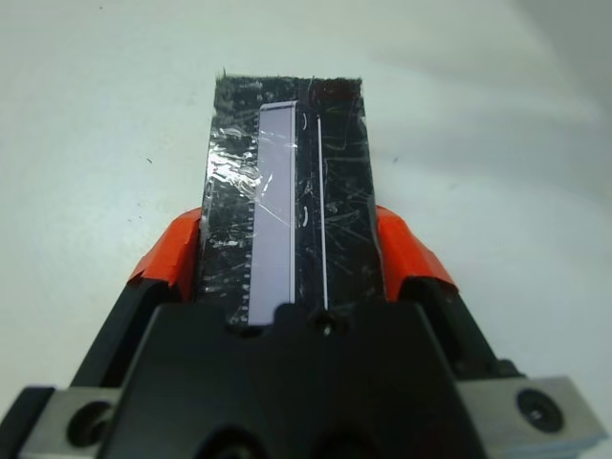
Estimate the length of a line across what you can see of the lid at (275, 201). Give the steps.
True size ≈ 6.3 cm
Endpoints: (202, 200), (373, 203)
Apparent size = √((373 - 202)² + (203 - 200)²) = 171 px
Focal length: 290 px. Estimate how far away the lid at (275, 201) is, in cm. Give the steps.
Distance from the camera = focal length · true size / apparent size = 290 · 6.3 / 171 = 10.7 cm
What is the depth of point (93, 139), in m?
0.136
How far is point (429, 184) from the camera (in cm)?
15.1
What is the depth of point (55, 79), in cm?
15.3
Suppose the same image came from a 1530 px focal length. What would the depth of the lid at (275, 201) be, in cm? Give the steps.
Distance from the camera = focal length · true size / apparent size = 1530 · 6.3 / 171 = 56.4 cm
